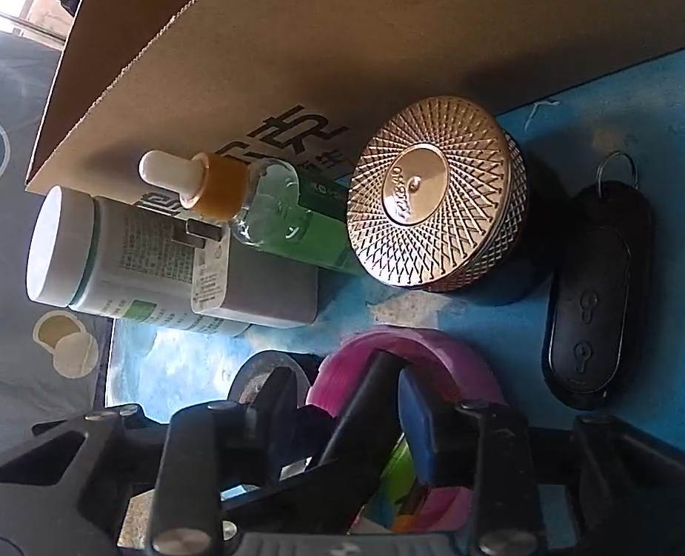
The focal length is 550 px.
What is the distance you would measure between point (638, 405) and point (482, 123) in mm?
91

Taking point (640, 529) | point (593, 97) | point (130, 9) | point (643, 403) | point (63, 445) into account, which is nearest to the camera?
point (640, 529)

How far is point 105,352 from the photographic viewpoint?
1321 mm

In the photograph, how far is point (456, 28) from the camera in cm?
14.3

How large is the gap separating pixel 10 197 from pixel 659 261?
4.602ft

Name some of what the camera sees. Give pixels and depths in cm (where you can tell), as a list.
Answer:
- black key fob [596, 295]: 14.1 cm
- pink cup [411, 354]
- black cylinder [363, 410]

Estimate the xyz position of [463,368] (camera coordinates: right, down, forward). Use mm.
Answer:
(33, 25, 149)

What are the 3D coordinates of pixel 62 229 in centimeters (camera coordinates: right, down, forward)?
(-11.3, -1.9, 20.3)

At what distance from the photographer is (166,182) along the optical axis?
0.548ft

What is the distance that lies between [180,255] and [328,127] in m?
0.09

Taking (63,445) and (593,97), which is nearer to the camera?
(63,445)

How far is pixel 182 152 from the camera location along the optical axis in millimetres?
220

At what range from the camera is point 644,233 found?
0.14 m

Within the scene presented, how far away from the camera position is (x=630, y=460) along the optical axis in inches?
2.99

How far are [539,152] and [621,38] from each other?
5.0cm

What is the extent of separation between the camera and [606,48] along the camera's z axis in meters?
0.15

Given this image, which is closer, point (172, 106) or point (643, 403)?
point (643, 403)

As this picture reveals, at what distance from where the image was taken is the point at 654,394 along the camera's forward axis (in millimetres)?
137
